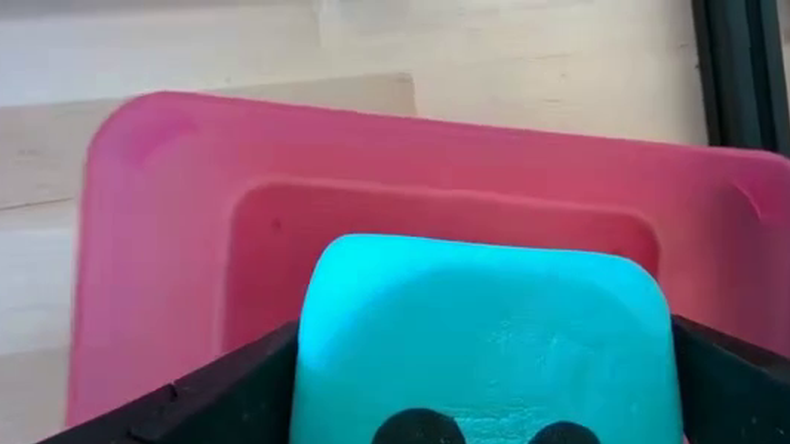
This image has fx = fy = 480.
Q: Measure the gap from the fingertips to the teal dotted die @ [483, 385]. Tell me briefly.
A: The gap between the jaw tips and the teal dotted die @ [483, 385] is about 2.8 cm.
